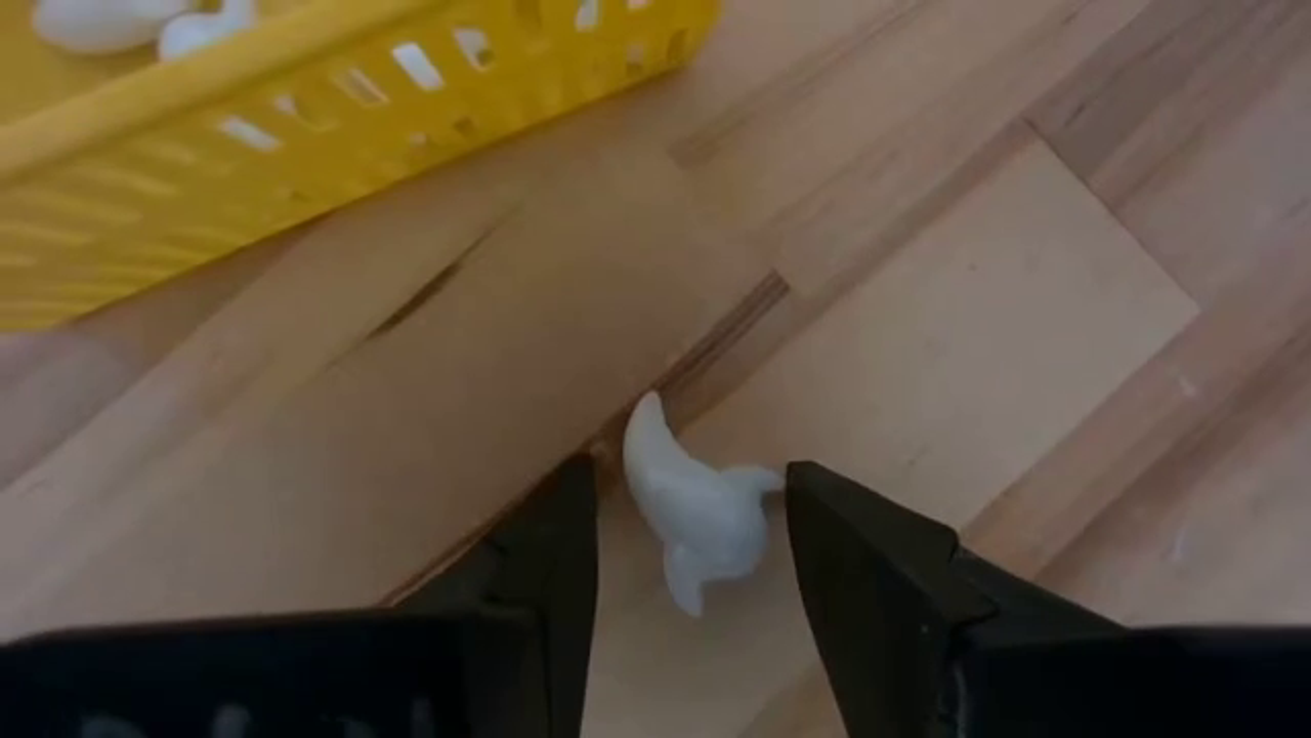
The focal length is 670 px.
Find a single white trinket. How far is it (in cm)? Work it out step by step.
Position in the image: (689, 511)
Edge pixels: (626, 473), (760, 559)
Apparent span = sqrt((760 - 626)^2 + (559 - 473)^2) = 159 px
Physical span: about 2.6 cm
Depth = focal length * physical span / apparent span = 670 * 2.6 / 159 = 11.0 cm
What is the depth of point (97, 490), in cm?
10.8
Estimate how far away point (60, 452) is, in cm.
10.9
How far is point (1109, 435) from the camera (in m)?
0.110
